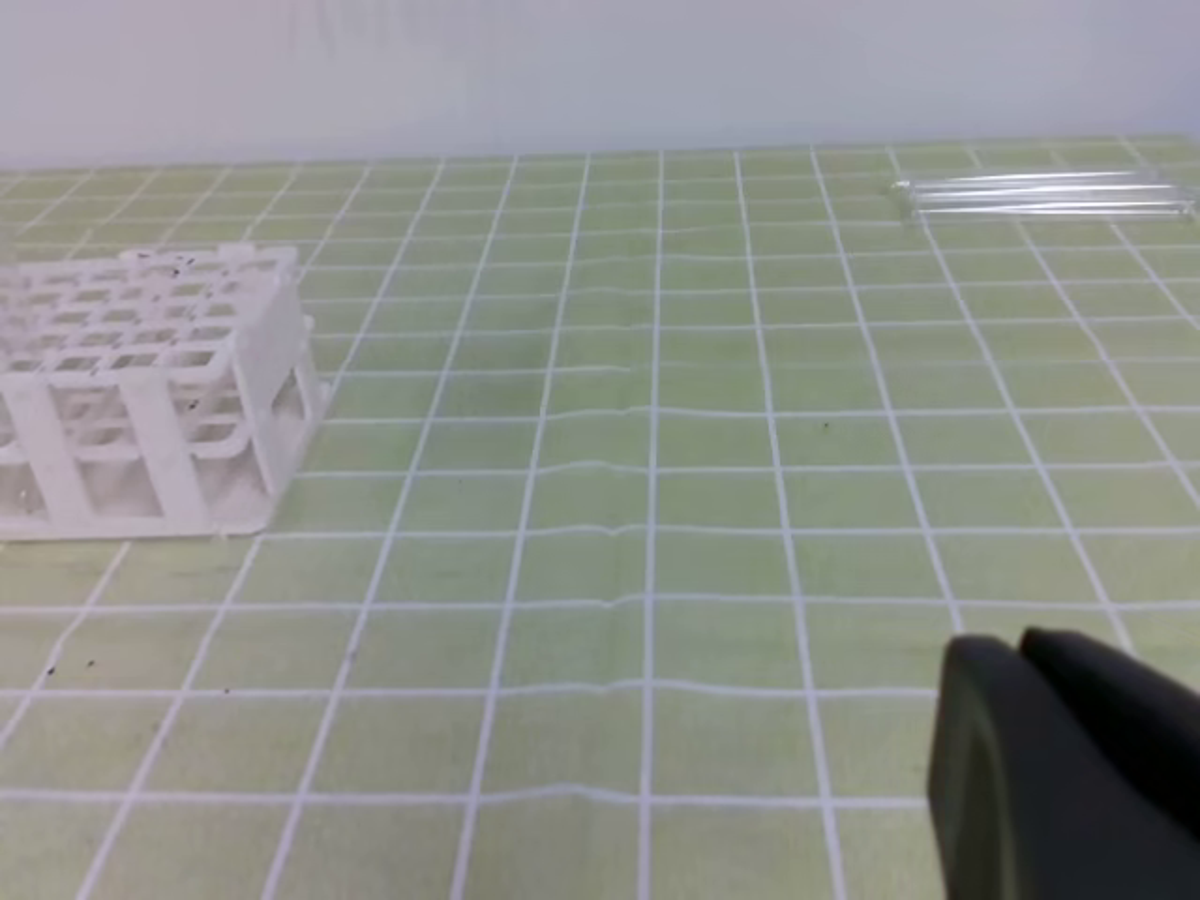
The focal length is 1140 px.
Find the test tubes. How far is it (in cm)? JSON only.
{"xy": [1043, 190], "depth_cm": 64.1}
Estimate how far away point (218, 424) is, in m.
0.399
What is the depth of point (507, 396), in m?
0.482
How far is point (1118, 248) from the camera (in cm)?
57.0
